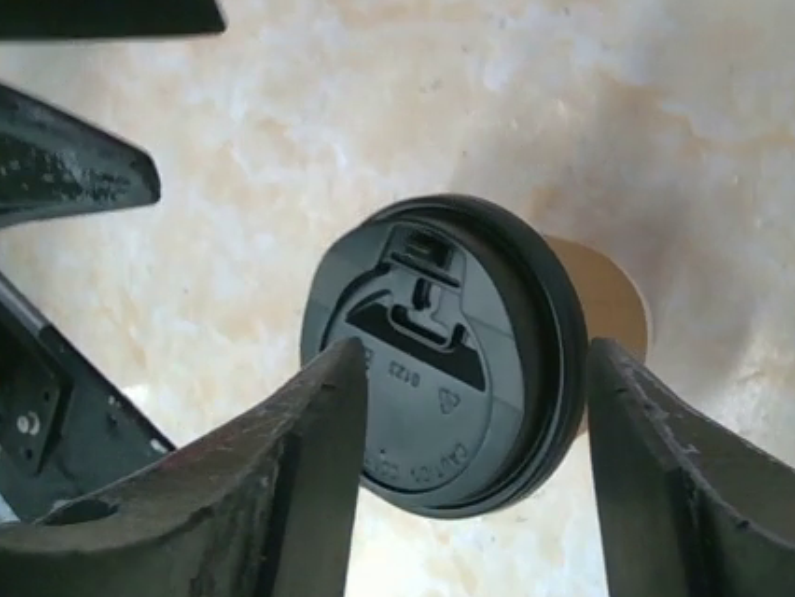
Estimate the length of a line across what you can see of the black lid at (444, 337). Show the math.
Real span ≈ 8.6 cm
Edges: (381, 211), (524, 497)
Span in the image = √((524 - 381)² + (497 - 211)²) = 320 px
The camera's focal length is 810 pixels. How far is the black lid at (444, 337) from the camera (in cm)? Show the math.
Distance = focal length · real span / span in the image = 810 · 8.6 / 320 = 21.8 cm
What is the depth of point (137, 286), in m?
0.446
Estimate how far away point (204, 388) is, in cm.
41.5
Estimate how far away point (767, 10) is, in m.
0.267
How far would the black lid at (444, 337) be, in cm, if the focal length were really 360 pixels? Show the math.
Distance = focal length · real span / span in the image = 360 · 8.6 / 320 = 9.7 cm
